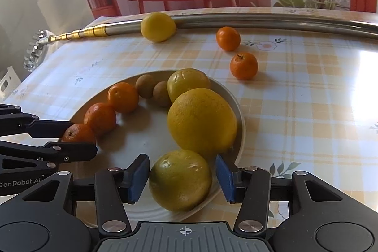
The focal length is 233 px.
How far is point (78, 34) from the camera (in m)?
0.536
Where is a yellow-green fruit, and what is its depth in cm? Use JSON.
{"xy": [181, 180], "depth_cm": 12.9}
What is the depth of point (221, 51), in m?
0.345
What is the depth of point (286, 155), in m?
0.192
